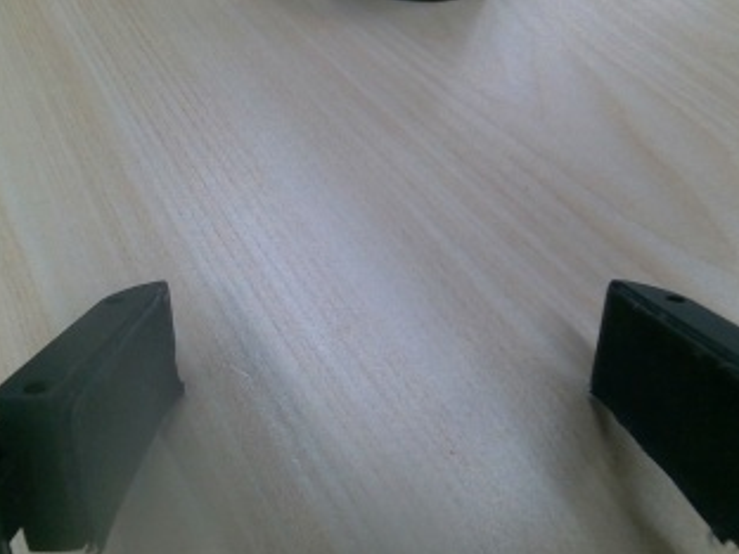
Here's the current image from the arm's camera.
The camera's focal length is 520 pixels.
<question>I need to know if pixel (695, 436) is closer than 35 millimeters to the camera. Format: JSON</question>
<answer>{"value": false}</answer>
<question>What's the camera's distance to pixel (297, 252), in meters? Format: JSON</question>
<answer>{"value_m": 0.142}</answer>
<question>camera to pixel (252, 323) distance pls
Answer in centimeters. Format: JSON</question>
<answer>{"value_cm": 13.2}</answer>
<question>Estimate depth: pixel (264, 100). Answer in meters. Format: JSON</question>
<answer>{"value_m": 0.168}</answer>
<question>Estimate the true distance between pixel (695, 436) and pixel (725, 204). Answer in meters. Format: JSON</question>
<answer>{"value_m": 0.106}</answer>
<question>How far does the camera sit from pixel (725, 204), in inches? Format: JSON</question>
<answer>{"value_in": 6.2}</answer>
